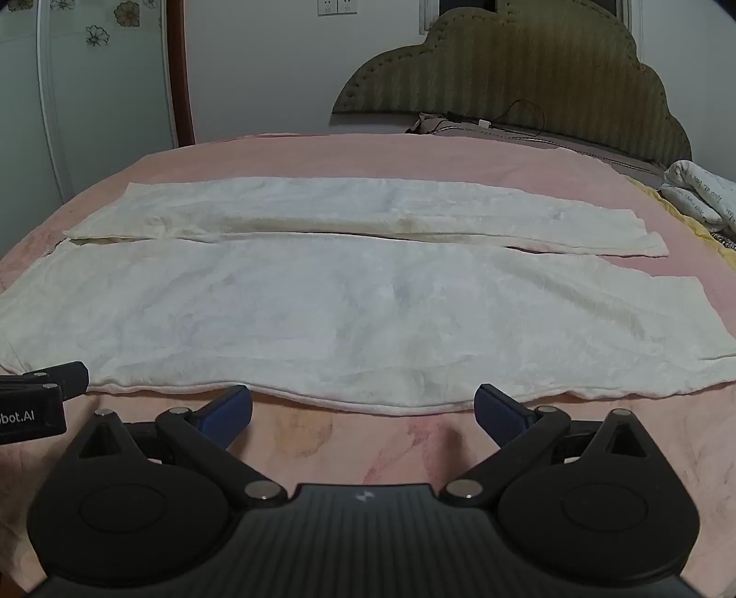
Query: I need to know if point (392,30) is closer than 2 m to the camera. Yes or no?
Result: yes
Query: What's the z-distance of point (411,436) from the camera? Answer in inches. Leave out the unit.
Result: 6.5
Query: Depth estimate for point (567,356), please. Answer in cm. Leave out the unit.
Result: 19.9
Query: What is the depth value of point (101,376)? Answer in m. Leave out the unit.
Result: 0.170
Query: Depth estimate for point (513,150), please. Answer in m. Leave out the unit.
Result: 0.608
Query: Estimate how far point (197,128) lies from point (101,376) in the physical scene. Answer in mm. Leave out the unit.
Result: 1634
